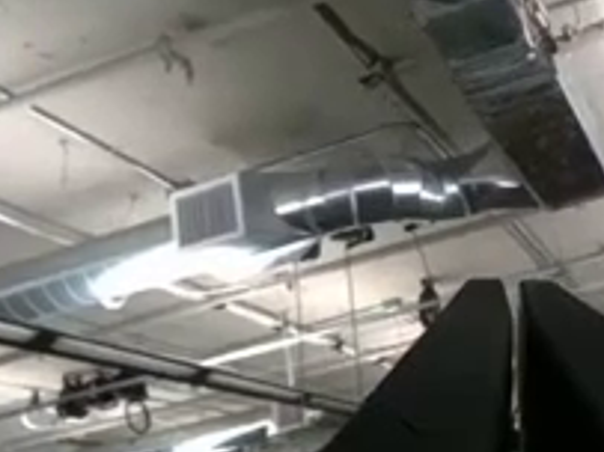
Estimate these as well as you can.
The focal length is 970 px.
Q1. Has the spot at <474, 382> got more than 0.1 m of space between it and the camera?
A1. No.

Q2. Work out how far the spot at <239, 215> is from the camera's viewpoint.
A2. 3.87 m.

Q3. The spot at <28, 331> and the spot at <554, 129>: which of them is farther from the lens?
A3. The spot at <28, 331>.

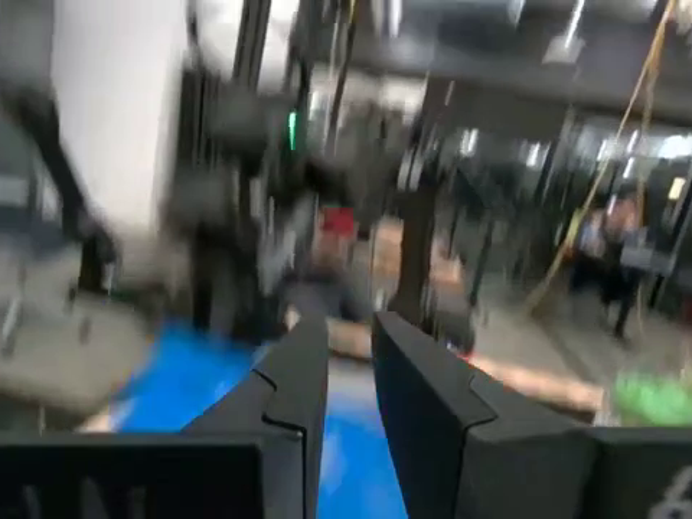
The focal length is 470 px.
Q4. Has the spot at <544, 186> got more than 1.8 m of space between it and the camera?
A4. Yes.

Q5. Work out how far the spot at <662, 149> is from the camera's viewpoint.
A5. 3.95 m.

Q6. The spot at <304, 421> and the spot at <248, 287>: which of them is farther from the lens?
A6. The spot at <248, 287>.

